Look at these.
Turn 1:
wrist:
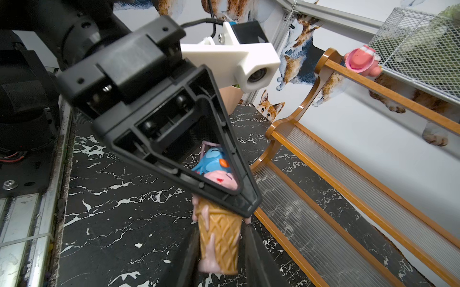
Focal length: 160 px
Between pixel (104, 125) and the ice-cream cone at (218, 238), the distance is 7.8 centimeters.
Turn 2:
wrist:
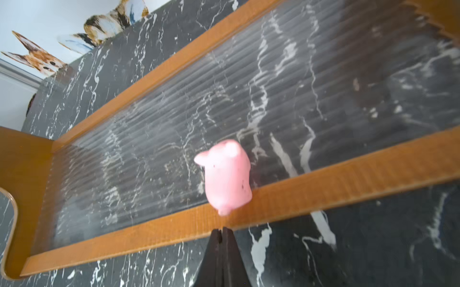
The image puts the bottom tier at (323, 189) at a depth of 9.2 centimeters.
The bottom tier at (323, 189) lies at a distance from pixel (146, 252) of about 17.1 centimeters.
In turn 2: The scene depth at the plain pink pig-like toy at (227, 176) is 9.5 centimeters.
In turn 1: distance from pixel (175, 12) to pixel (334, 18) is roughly 53.5 centimeters
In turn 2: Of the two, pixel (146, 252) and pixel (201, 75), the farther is pixel (201, 75).
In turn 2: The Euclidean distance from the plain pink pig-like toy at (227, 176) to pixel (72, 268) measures 25.3 centimeters.
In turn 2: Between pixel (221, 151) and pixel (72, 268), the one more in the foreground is pixel (221, 151).
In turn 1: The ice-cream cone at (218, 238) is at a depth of 8.6 centimeters.
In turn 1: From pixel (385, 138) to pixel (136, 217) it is 68.2 centimeters.
